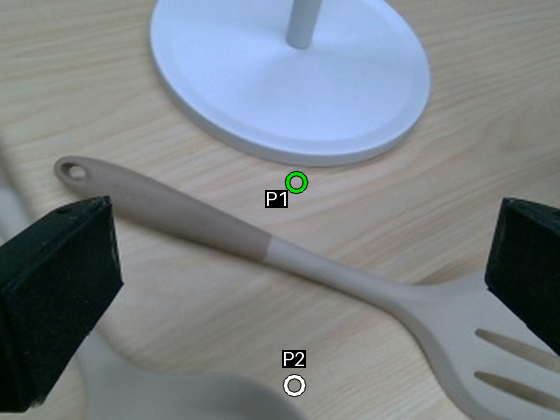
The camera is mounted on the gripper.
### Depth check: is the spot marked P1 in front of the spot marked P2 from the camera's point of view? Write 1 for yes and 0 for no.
0

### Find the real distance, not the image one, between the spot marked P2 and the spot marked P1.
About 0.114 m.

